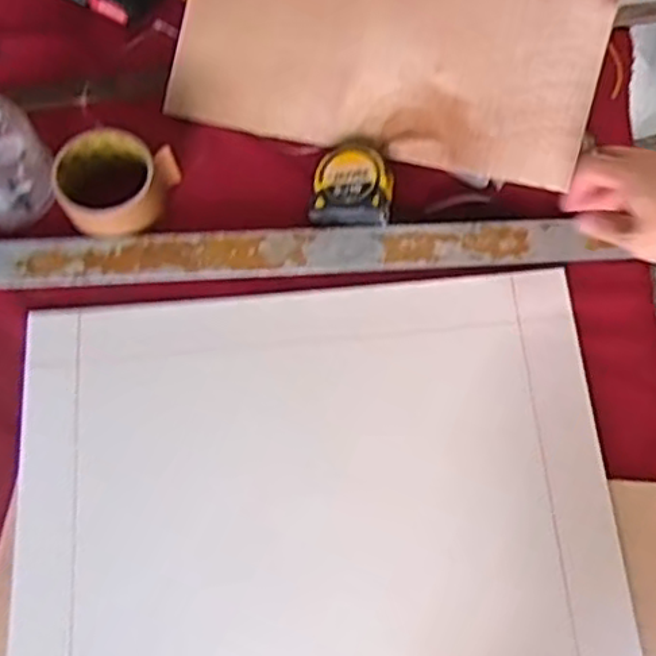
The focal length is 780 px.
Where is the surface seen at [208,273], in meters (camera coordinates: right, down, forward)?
(-0.101, -0.046, 0.677)

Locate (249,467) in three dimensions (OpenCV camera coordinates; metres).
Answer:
(-0.065, 0.117, 0.646)

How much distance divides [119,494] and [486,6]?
507mm

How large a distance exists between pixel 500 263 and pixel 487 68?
16.5cm

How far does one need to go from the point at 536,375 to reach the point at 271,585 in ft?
0.89

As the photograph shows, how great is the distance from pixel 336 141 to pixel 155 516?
1.176 ft

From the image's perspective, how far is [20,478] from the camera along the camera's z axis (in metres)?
0.63

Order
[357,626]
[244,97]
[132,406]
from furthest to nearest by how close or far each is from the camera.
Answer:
[244,97], [132,406], [357,626]

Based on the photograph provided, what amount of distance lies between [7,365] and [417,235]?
361mm

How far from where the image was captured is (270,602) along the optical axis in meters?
0.59

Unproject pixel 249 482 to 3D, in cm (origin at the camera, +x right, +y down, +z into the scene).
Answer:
(-6.5, 12.8, 64.1)

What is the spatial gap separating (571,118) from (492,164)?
0.244 feet

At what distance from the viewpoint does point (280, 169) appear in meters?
0.72

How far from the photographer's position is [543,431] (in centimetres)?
61.8

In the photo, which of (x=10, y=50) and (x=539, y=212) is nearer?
(x=539, y=212)

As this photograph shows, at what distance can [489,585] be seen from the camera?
589 millimetres

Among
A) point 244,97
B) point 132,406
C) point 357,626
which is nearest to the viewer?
point 357,626

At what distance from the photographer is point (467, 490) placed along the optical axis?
621 millimetres

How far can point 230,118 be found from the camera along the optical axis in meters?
0.73

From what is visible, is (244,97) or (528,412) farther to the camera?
(244,97)

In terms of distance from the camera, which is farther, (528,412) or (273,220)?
(273,220)

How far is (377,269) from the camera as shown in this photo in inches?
26.51

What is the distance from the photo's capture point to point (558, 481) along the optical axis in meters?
0.60
